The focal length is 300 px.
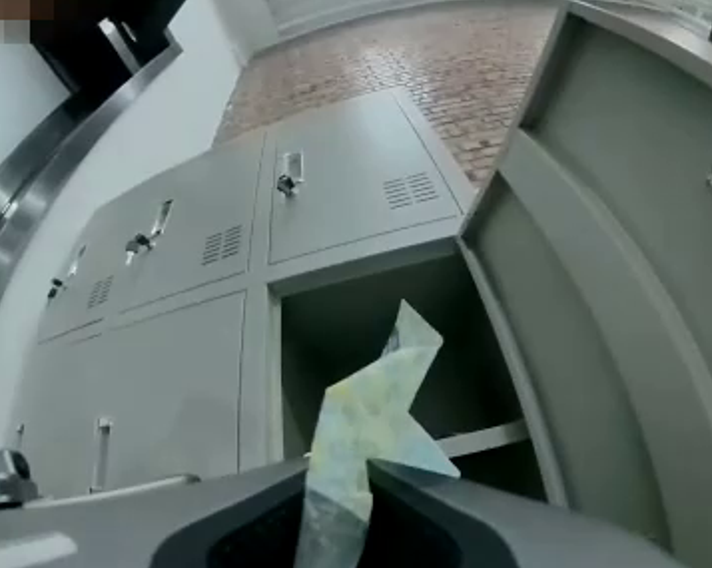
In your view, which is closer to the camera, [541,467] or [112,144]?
[541,467]

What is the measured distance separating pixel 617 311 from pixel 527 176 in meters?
0.129

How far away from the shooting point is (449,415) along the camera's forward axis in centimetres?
46.0

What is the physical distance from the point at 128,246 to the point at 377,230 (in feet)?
1.384

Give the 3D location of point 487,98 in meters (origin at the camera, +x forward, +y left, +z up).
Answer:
(1.233, -0.604, 0.860)

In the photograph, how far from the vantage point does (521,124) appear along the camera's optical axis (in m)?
0.225

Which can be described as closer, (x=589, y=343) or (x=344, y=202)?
(x=589, y=343)

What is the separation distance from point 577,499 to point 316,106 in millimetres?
1864

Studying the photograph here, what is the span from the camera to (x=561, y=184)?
191 mm

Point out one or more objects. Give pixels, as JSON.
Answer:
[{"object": "bag", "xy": [371, 413]}]

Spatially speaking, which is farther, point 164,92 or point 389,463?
point 164,92

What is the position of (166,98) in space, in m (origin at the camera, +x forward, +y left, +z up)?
(1.249, 0.935, 0.954)

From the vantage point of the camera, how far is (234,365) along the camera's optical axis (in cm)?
31.2

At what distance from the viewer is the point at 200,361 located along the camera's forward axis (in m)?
0.324

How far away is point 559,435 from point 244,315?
0.344 metres

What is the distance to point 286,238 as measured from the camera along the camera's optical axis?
0.407m

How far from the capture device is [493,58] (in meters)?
1.485

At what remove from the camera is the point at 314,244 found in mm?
388
